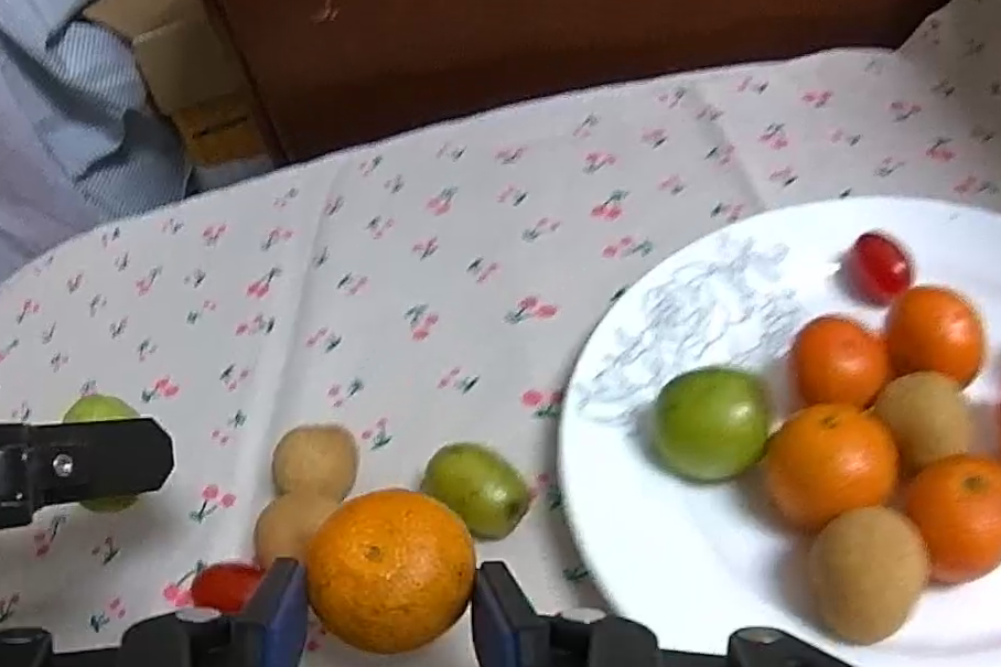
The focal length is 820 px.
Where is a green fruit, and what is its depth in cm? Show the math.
Pixel: (711, 418)
Edges: (709, 367), (709, 481)
Size in the image = 481 − 367 = 114 px
Actual size ≈ 2.9 cm
Distance from the camera = focal length × actual size / size in the image = 820 × 2.9 / 114 = 20.9 cm
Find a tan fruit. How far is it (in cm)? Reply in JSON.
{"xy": [870, 558], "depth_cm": 15.3}
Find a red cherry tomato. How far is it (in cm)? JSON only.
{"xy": [882, 275], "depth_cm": 22.6}
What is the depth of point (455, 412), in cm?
26.7
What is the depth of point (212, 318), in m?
0.356
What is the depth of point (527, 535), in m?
0.225
